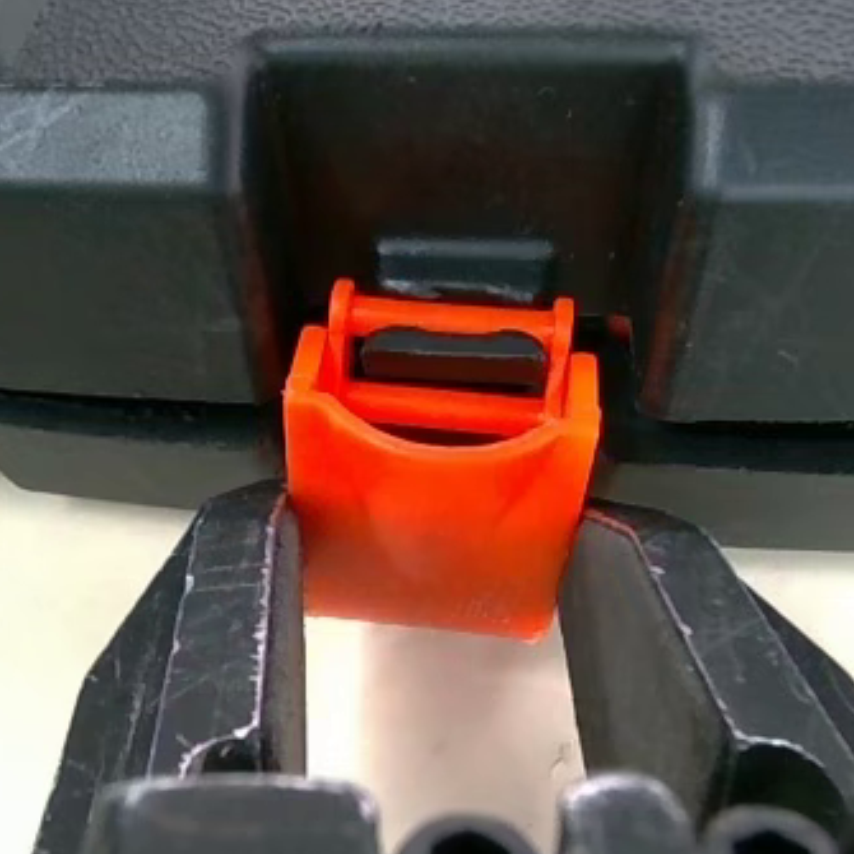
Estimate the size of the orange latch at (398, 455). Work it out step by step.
Physical size ≈ 2.6 cm
Endpoints: (286, 446), (588, 472)
Apparent size = sqrt((588 - 286)^2 + (472 - 446)^2) = 303 px
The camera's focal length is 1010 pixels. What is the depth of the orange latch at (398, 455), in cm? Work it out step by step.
Depth = focal length * physical size / apparent size = 1010 * 2.6 / 303 = 8.7 cm
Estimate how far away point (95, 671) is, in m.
0.069
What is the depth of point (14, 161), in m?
0.076
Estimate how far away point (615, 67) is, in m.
0.075
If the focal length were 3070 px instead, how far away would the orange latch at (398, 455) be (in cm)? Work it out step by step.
Depth = focal length * physical size / apparent size = 3070 * 2.6 / 303 = 26.3 cm
